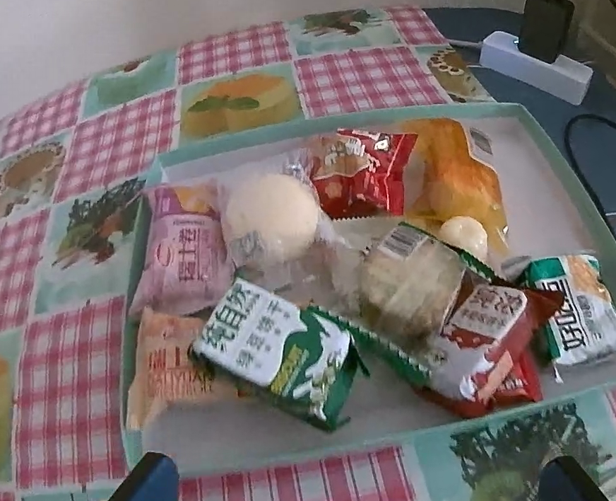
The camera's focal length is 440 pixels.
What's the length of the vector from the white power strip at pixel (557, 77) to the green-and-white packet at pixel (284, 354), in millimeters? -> Somewhere around 380 mm.
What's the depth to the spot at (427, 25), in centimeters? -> Close to 45.7 cm.
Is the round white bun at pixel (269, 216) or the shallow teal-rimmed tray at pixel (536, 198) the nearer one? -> The round white bun is closest.
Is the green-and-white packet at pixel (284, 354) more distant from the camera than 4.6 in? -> Yes
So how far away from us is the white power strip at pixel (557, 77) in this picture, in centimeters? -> 35.7 cm.
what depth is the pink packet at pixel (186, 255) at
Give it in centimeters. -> Looks like 24.1 cm.
